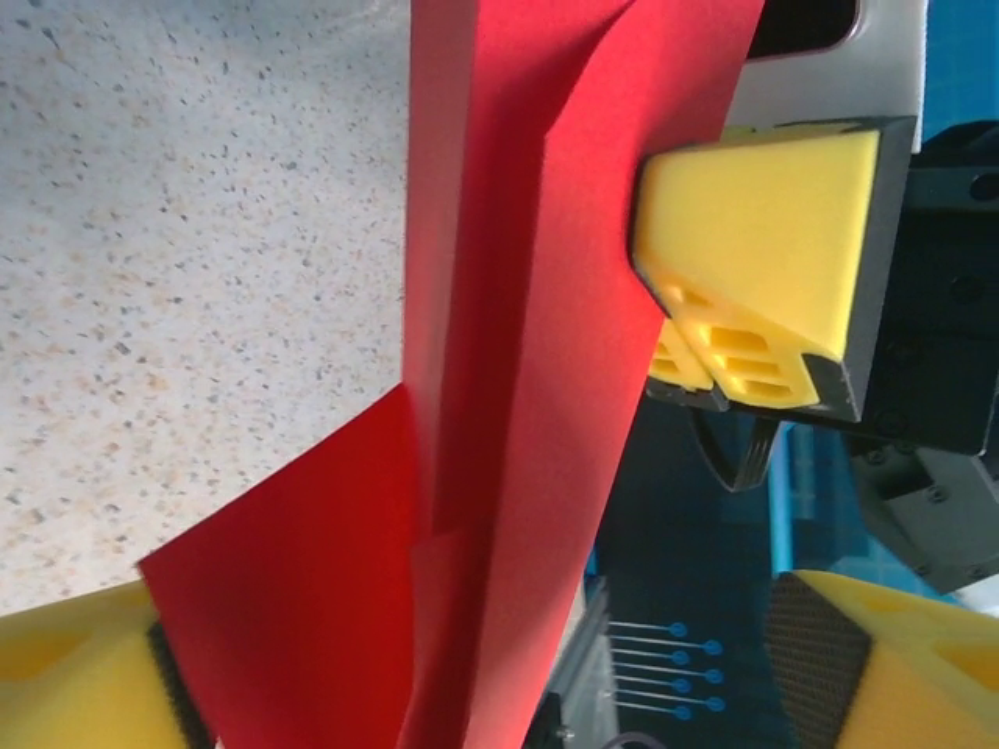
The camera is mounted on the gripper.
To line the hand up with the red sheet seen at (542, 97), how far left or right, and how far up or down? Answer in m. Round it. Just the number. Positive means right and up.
(0.00, 0.07)
